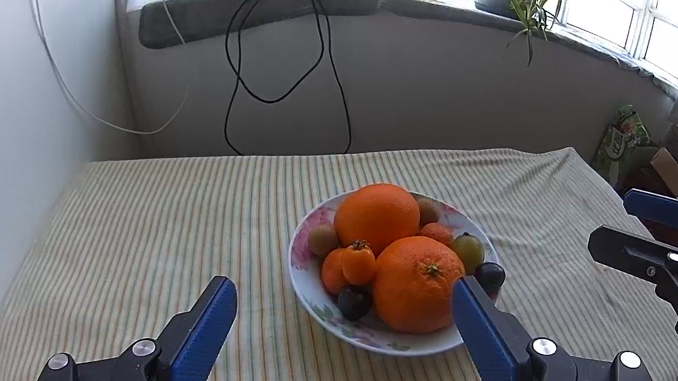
<question>I'd like to know the width of the small orange fruit near column 357, row 260.</question>
<answer>about 0.9 in</answer>
<question>Compare the small orange fruit near column 357, row 260 with the grey windowsill: which one is closer to the camera?</question>
<answer>the small orange fruit</answer>
